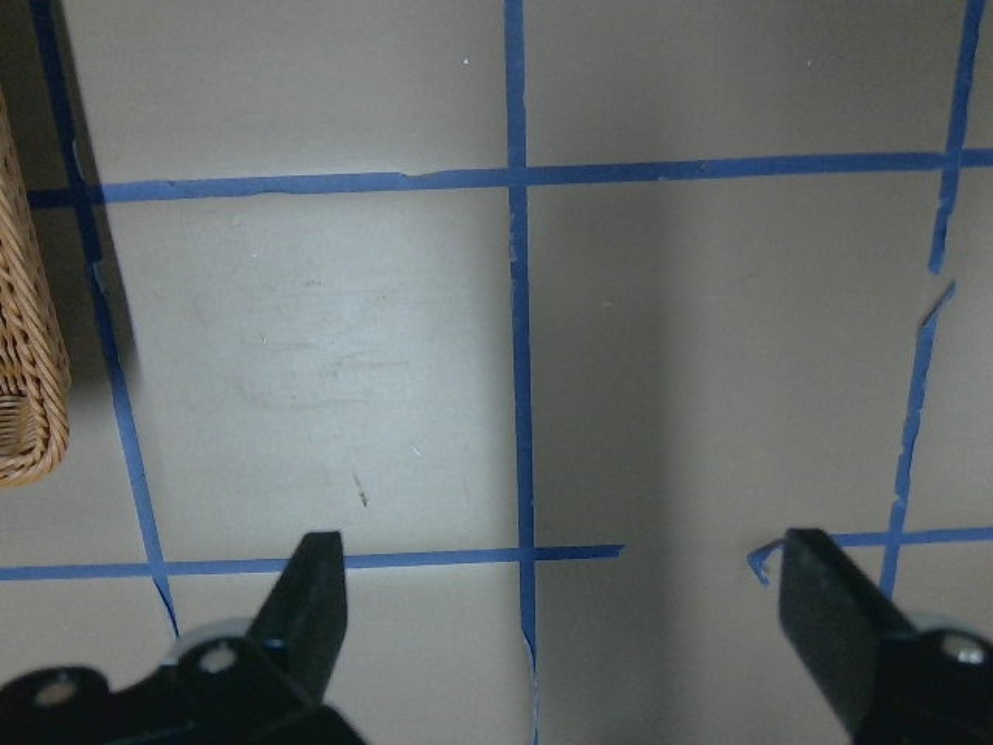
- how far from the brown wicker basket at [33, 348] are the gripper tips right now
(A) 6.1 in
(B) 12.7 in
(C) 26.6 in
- B
